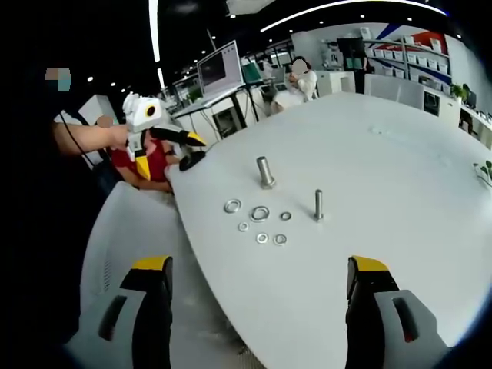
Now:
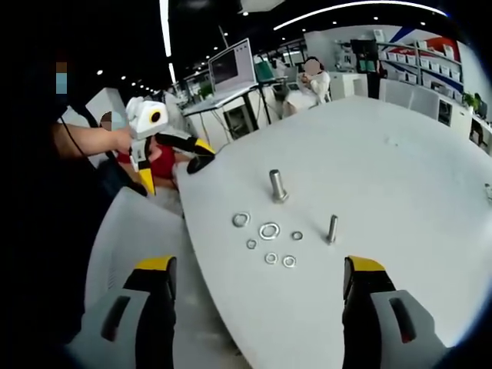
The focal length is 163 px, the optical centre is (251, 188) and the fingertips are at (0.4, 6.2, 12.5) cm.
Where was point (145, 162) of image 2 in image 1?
[141, 151]
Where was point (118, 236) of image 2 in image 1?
[114, 231]
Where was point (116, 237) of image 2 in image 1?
[111, 232]
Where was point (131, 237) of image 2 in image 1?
[127, 230]
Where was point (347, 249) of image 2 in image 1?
[335, 225]
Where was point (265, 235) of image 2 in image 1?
[256, 218]
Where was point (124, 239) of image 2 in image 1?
[120, 234]
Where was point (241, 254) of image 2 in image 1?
[233, 237]
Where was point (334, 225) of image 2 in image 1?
[319, 200]
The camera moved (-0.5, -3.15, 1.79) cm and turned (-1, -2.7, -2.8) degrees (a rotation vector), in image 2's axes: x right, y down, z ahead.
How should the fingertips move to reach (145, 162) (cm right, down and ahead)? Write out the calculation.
Match in image 1: (141, 151)
Lens distortion: too large to triangulate
Estimated depth ~ 23.7 cm
Right of the camera ~ -18.4 cm
Down from the camera ~ -4.4 cm
Offset = (right, down, depth) - fingertips = (-18.4, -4.4, 23.7) - (0.4, 6.2, 12.5) = (-18.8, -10.6, 11.2) cm
If I closed now, would that point be between the fingertips? no
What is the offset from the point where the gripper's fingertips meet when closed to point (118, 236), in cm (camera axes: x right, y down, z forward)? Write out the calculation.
Match in image 1: (114, 231)
Lens distortion: too large to triangulate
Estimated depth ~ 21.8 cm
Right of the camera ~ -24.7 cm
Down from the camera ~ 9.0 cm
Offset = (right, down, depth) - fingertips = (-24.7, 9.0, 21.8) - (0.4, 6.2, 12.5) = (-25.1, 2.8, 9.3) cm
If I closed now, would that point be between the fingertips? no
